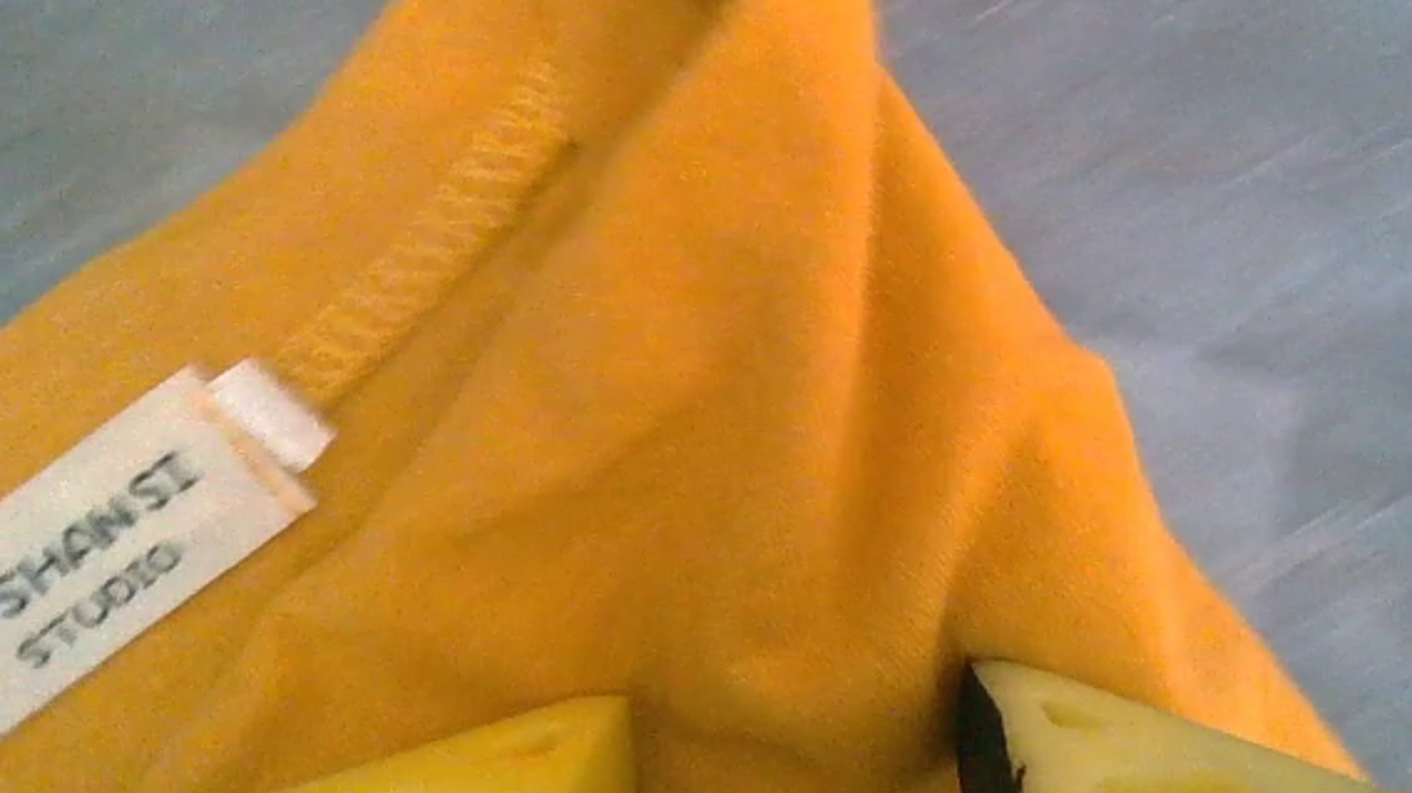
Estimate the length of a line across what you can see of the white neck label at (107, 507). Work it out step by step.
Real size ≈ 1.7 cm
Opposite edges: (68, 453), (180, 605)
Size in the image = sqrt((180 - 68)^2 + (605 - 453)^2) = 189 px
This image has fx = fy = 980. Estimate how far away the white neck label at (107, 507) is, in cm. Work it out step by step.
Depth = focal length * real size / size in the image = 980 * 1.7 / 189 = 8.8 cm
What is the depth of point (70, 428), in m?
0.090
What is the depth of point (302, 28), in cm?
9.4
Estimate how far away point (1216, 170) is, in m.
0.110
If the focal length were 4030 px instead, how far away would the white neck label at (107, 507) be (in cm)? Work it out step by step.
Depth = focal length * real size / size in the image = 4030 * 1.7 / 189 = 36.2 cm
